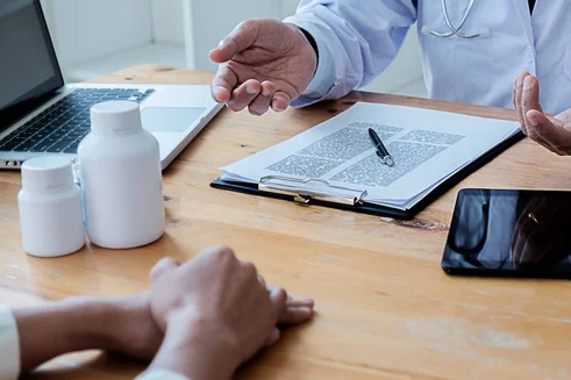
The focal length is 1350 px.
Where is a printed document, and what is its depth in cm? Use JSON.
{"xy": [361, 163], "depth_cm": 146.4}
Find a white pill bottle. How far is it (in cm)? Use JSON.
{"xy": [121, 178], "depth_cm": 124.6}
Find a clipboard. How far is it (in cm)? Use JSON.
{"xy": [352, 196], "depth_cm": 137.4}
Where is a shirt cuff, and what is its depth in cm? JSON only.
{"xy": [321, 71], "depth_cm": 169.7}
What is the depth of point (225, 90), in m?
1.552
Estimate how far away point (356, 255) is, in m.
1.277
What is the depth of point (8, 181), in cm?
145.8
